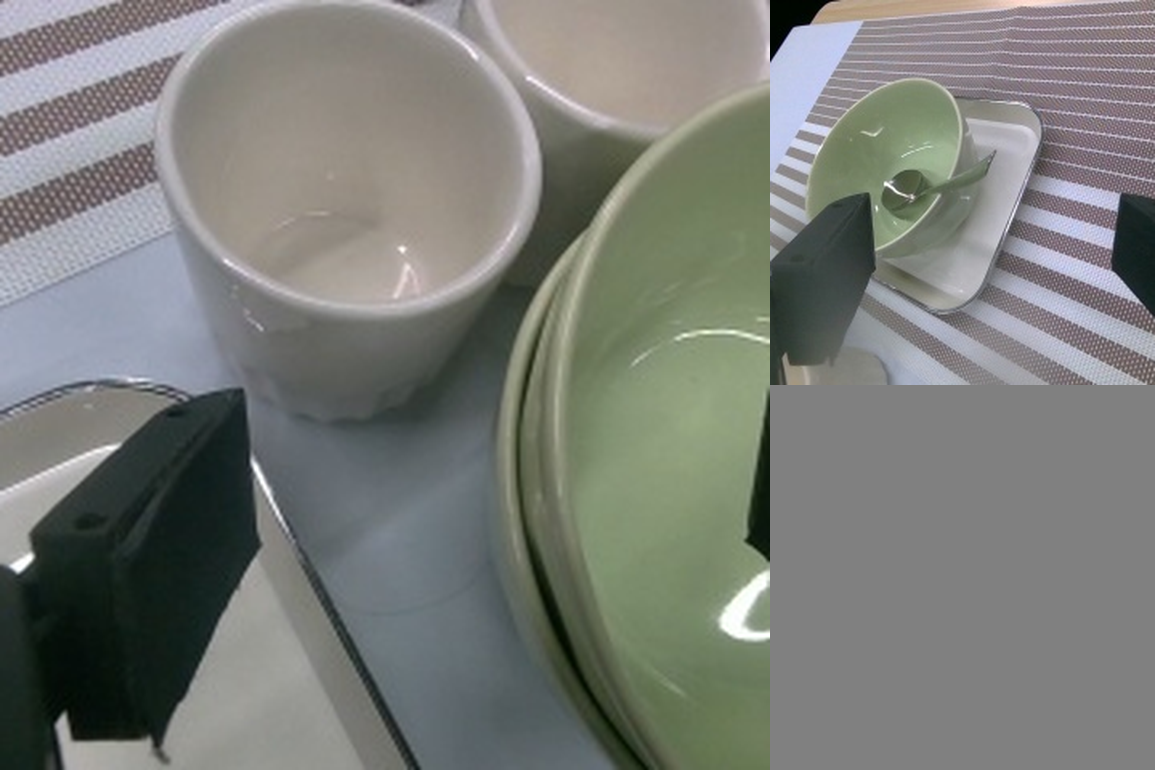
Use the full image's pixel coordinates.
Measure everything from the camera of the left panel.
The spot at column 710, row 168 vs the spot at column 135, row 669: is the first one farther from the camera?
yes
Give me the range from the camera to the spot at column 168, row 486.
About 7.3 cm.
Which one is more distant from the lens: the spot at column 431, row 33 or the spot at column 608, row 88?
The spot at column 608, row 88.
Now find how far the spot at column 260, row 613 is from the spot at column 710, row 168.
12.0 cm
